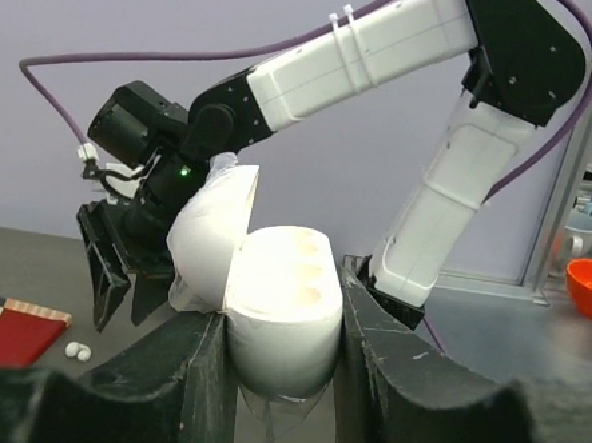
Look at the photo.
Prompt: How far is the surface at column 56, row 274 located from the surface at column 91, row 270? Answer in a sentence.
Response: I'd say 9.4 inches.

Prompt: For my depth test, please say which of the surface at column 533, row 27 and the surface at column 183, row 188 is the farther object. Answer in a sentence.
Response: The surface at column 183, row 188 is more distant.

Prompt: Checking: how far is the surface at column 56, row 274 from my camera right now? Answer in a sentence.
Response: The camera is 28.5 inches from the surface at column 56, row 274.

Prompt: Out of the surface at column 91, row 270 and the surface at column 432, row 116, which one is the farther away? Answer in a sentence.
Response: The surface at column 432, row 116 is the farther one.

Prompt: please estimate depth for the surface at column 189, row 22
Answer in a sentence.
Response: It's about 29.0 inches away.

